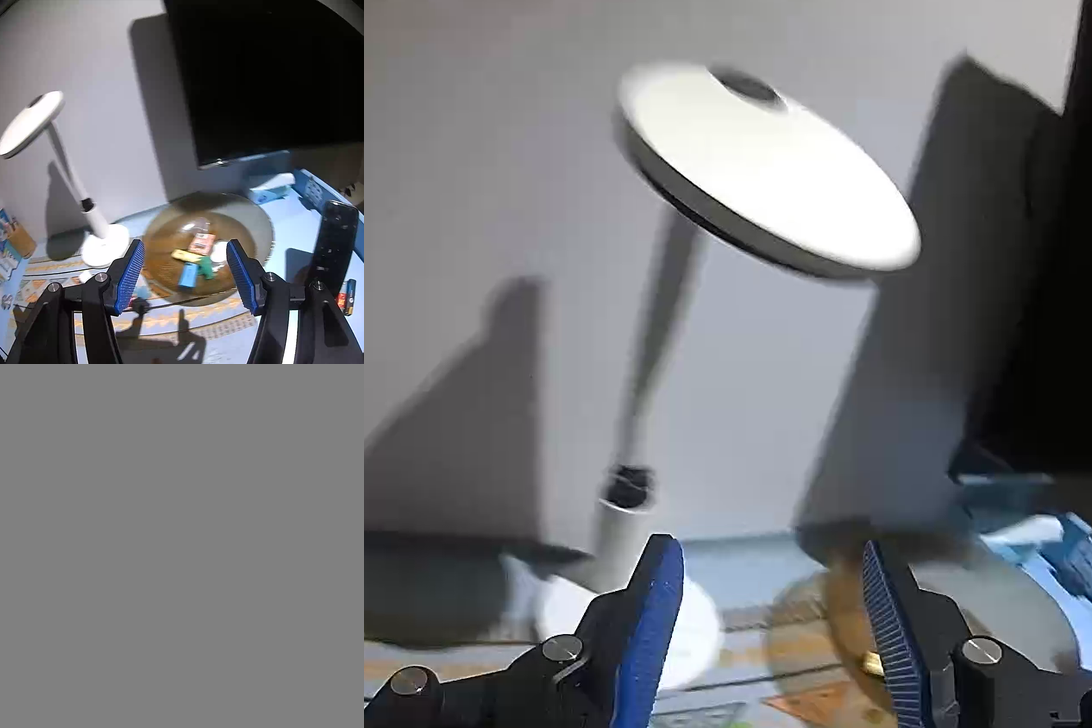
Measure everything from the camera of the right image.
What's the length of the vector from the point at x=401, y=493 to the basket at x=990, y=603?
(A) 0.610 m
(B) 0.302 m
(A)
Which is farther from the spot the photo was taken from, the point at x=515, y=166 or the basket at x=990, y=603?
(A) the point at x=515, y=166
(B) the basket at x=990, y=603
(B)
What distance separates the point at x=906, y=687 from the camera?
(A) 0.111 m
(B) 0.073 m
(B)
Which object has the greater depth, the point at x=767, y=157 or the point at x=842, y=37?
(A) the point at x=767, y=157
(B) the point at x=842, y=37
(B)
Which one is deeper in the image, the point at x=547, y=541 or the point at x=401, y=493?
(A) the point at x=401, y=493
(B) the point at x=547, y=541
(B)
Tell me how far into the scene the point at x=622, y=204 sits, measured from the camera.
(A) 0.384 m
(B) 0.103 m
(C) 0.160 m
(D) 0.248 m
(A)
